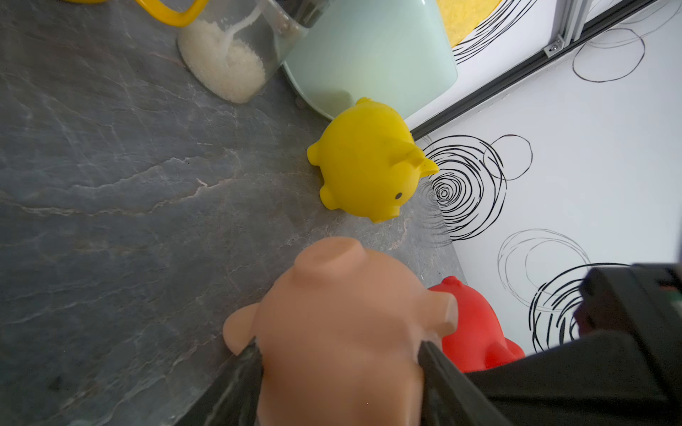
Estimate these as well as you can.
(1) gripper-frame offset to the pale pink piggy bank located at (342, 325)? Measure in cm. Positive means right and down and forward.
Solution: 0.1, -1.1, 0.2
